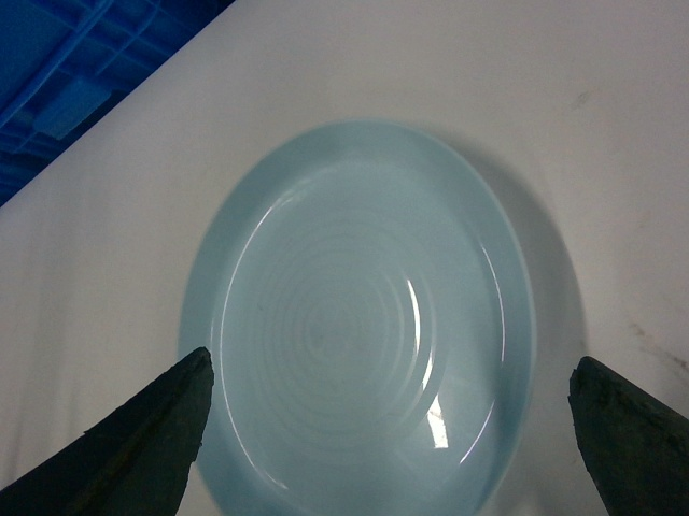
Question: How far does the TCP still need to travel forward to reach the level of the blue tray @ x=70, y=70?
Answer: 31.6 centimeters.

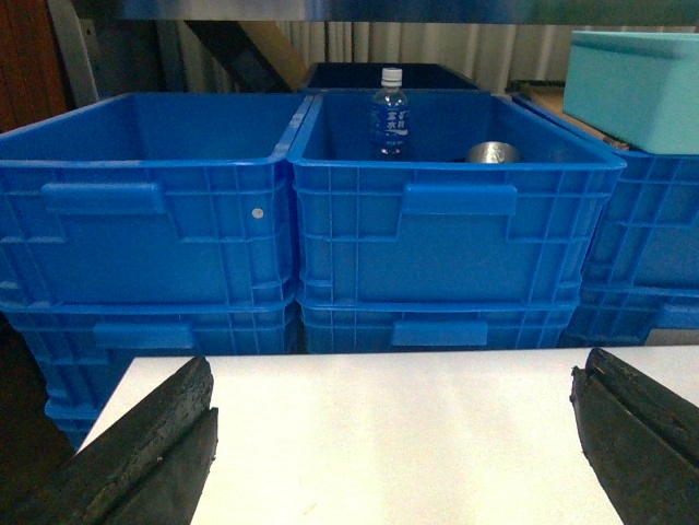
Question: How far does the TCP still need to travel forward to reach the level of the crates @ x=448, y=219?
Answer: 32.0 centimeters.

